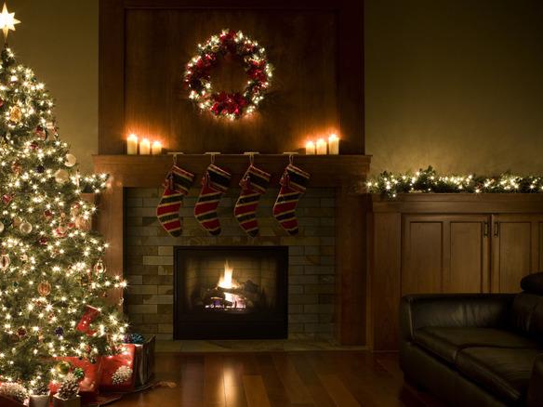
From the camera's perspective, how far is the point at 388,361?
4.73 m

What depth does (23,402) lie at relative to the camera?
11.4 ft

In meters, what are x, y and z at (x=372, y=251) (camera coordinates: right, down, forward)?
(0.86, 0.41, 5.10)

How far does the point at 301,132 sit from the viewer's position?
18.0 ft

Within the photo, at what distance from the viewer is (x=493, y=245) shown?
5157 millimetres

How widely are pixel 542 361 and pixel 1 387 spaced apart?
2.93 m

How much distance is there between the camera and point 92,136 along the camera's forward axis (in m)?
5.47

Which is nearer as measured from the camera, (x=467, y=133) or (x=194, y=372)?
(x=194, y=372)

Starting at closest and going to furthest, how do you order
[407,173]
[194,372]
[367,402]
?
[367,402]
[194,372]
[407,173]

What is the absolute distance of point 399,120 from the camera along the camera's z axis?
18.7 ft

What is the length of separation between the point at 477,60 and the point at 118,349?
4221 mm

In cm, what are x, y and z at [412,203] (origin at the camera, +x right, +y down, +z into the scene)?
(119, 0, 505)

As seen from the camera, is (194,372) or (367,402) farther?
(194,372)

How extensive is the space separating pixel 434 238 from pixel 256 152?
68.0 inches

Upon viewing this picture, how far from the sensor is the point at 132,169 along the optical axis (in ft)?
17.0

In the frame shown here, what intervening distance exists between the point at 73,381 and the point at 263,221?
2493 millimetres

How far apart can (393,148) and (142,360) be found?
10.1 ft

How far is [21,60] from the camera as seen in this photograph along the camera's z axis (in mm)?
5416

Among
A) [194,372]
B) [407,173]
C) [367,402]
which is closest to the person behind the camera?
[367,402]

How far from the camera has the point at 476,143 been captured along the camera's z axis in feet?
19.0

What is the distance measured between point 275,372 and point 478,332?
1485 millimetres

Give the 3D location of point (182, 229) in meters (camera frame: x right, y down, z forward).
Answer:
(-0.82, 0.25, 5.50)

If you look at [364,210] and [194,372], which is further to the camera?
[364,210]
